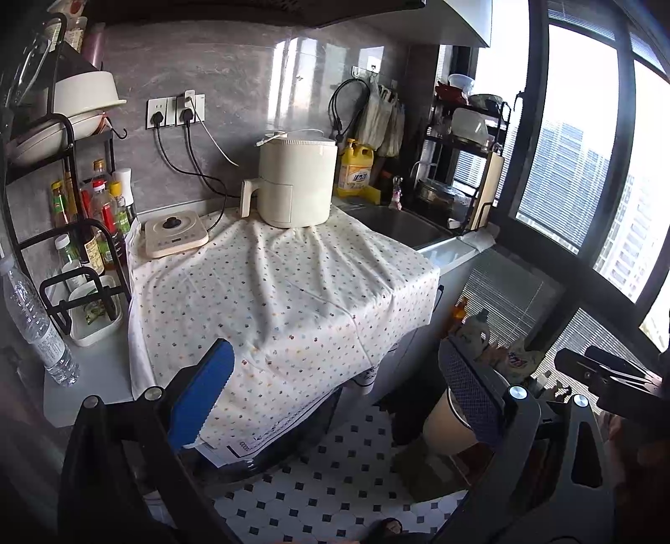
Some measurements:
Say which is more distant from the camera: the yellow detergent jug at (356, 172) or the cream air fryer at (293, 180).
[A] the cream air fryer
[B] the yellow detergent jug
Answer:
[B] the yellow detergent jug
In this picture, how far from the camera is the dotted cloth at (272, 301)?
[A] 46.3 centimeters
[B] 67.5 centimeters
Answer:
[A] 46.3 centimeters
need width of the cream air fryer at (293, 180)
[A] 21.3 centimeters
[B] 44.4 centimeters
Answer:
[A] 21.3 centimeters
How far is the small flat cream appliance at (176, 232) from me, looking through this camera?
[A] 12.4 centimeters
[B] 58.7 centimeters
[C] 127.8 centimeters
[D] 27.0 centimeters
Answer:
[B] 58.7 centimeters
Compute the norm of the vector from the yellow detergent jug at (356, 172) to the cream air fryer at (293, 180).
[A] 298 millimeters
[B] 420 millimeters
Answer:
[B] 420 millimeters
